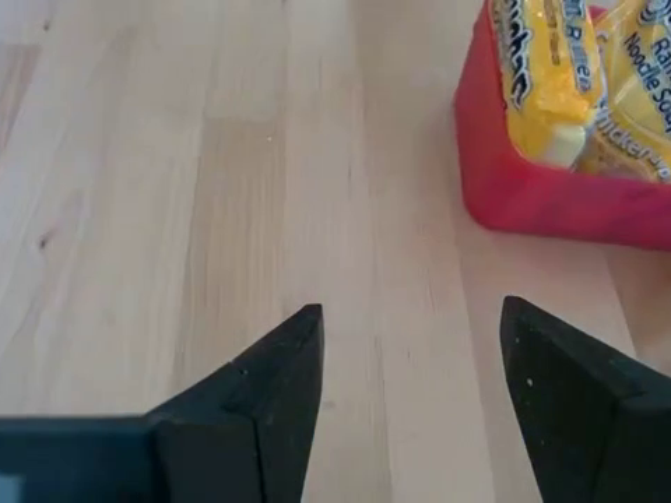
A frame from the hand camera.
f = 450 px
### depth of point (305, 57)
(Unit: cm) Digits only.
29

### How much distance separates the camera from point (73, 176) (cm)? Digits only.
23

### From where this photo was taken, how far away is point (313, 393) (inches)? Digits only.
4

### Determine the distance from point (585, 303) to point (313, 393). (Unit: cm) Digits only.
20

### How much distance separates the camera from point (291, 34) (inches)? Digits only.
12

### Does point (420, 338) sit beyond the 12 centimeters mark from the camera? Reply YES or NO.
YES

